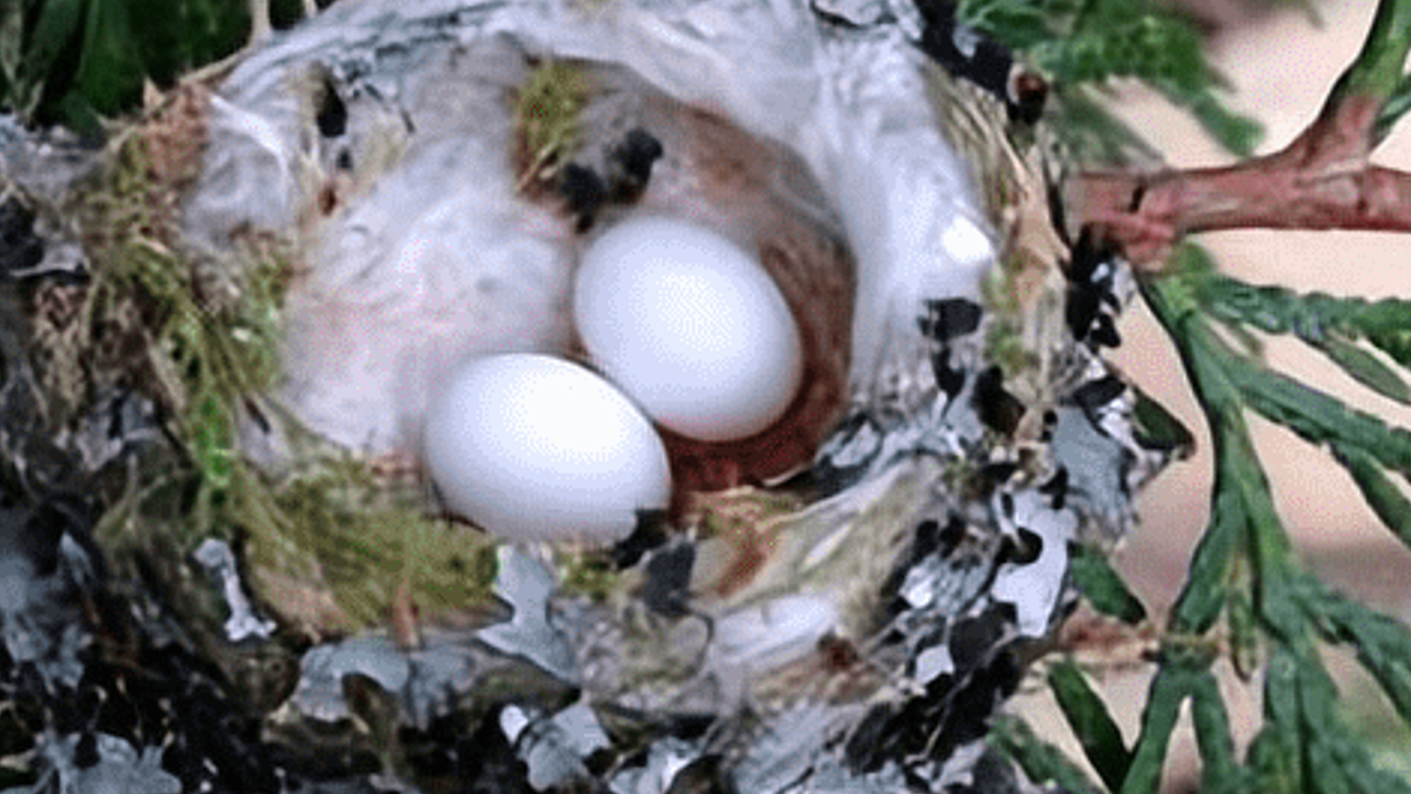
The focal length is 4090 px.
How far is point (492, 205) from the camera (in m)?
0.210
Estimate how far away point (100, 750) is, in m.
0.167
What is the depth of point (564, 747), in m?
0.164
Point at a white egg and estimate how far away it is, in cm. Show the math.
Position in the image: (543, 447)
Opposite edges: (429, 414), (669, 489)
Apparent span = sqrt((669 - 429)^2 + (489 - 414)^2) = 251 px
True span: about 1.2 cm
Depth = focal length * true span / apparent span = 4090 * 1.2 / 251 = 19.6 cm
